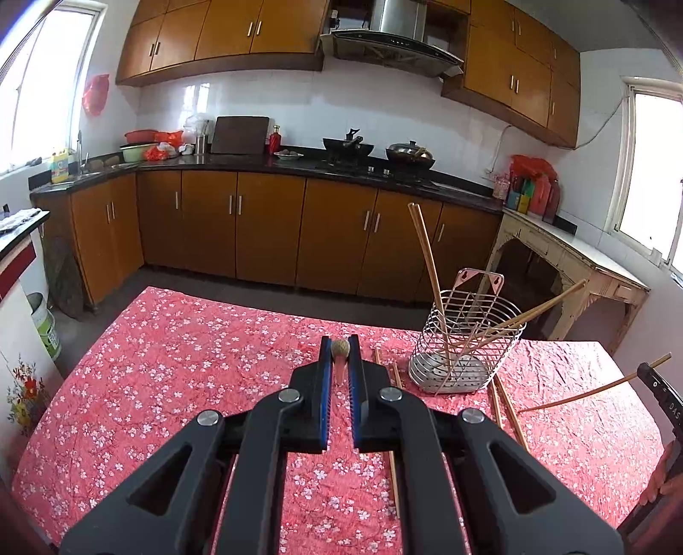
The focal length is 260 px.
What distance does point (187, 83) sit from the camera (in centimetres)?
141.0

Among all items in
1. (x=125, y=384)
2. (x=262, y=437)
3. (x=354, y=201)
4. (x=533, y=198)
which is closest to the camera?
(x=262, y=437)

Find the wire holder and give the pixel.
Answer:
(468, 342)

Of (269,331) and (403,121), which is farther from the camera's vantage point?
(403,121)

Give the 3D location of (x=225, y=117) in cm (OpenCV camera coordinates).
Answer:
(-84.7, -116.9, 153.5)

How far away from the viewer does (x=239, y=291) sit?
1.54m

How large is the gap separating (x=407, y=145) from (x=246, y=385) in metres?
1.55

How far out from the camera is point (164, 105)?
146.6 centimetres

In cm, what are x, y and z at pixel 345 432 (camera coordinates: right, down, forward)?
(0.6, 18.2, 27.2)

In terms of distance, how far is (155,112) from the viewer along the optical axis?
58.36 inches

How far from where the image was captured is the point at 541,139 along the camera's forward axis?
152.6cm

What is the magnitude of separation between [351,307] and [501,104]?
5.529ft

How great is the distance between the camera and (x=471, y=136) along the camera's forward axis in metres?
1.64

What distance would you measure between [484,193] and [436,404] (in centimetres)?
201.8

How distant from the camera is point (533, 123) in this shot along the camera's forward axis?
4.106 feet

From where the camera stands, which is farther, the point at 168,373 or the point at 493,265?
the point at 493,265

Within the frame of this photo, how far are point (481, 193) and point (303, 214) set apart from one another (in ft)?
4.76

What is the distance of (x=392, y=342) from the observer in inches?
16.89
